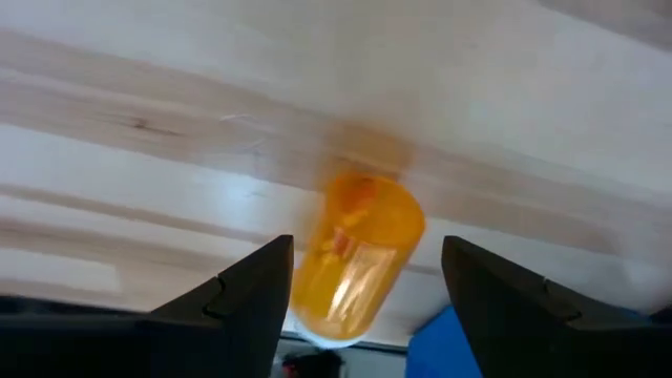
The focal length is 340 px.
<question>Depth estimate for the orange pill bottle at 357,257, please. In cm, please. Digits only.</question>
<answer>11.9</answer>
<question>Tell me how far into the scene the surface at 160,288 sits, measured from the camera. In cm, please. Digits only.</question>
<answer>20.2</answer>
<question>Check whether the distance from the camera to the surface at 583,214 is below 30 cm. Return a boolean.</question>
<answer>True</answer>
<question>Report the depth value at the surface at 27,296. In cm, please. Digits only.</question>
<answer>20.9</answer>
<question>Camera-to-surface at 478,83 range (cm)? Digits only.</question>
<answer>11.0</answer>
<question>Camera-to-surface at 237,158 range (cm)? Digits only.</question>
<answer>13.2</answer>
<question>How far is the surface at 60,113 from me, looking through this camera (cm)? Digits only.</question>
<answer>11.8</answer>
